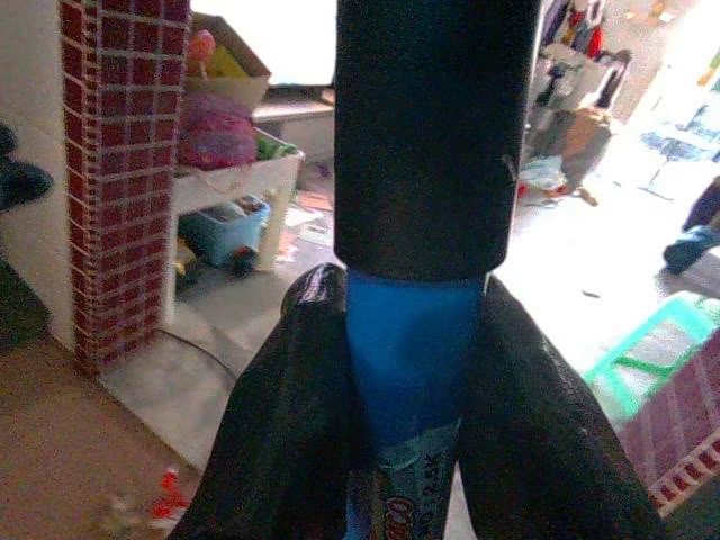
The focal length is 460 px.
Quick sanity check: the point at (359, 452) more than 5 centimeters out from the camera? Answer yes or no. Yes
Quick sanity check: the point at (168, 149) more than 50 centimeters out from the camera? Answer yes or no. Yes
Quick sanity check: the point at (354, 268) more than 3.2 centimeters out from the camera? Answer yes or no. Yes
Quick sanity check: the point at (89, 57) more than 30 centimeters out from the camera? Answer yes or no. Yes
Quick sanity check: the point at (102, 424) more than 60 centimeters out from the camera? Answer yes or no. Yes
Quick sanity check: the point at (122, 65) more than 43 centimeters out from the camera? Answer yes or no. Yes
